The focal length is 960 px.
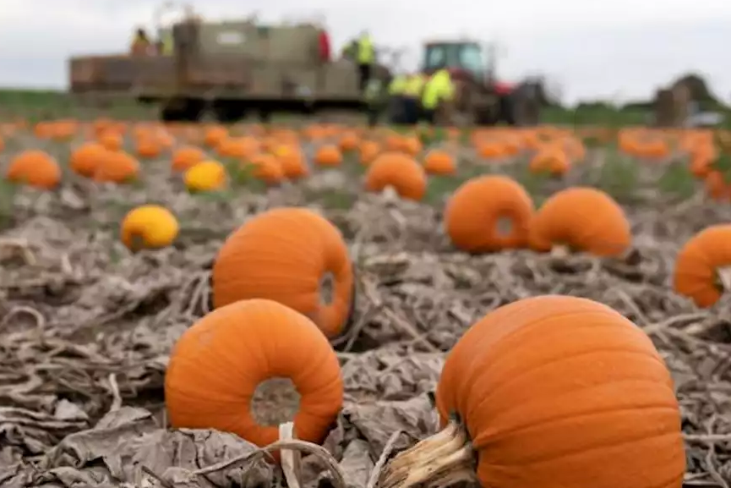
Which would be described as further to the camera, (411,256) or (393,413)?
(411,256)

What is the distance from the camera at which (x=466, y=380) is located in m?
2.33

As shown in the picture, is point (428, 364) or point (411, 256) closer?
point (428, 364)

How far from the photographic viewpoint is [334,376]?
2861mm

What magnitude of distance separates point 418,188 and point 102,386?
5.38m

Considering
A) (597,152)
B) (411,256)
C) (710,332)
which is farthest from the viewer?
(597,152)

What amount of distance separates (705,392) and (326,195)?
4886mm

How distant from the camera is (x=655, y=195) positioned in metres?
9.70

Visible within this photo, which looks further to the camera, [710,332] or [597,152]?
[597,152]

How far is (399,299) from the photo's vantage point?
455cm

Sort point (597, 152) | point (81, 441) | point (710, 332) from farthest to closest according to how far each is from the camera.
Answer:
point (597, 152) → point (710, 332) → point (81, 441)

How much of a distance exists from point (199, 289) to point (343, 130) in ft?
40.8

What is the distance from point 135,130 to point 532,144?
615cm

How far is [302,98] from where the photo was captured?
2411 cm

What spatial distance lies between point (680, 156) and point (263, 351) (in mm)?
12953

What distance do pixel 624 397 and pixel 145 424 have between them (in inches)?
58.4

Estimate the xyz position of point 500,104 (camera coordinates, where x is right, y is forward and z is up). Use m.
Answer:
(3.51, 24.88, 3.62)

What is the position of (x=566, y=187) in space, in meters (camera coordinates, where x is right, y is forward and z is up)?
(2.21, 10.58, 0.62)

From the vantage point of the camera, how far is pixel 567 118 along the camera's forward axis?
30.2 metres

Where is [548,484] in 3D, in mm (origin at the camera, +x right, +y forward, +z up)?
(405, 2161, -532)

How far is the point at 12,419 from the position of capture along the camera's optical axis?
3.02 meters

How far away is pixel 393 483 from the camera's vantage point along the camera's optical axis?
2.22 metres

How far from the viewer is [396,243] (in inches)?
255
